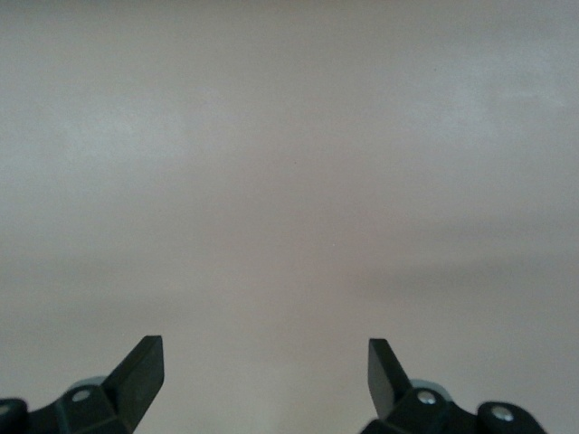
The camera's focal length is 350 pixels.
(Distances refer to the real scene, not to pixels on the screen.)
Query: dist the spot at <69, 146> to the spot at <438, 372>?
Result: ~68.7cm.
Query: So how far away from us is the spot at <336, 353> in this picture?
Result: ~57.3cm.
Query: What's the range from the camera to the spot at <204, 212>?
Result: ~54.2cm.
